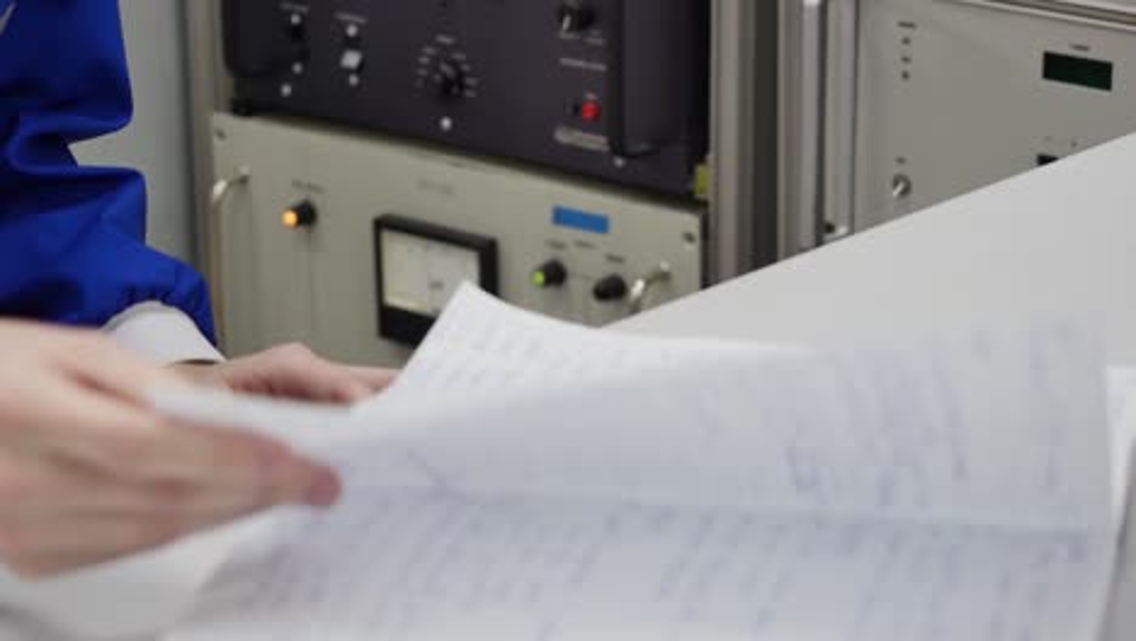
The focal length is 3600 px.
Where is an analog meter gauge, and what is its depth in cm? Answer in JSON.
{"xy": [426, 273], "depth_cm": 339.4}
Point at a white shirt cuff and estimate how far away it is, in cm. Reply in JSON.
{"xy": [161, 336], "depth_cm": 215.7}
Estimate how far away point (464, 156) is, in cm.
337.2
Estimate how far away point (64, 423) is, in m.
1.52
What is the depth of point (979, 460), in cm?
163.0
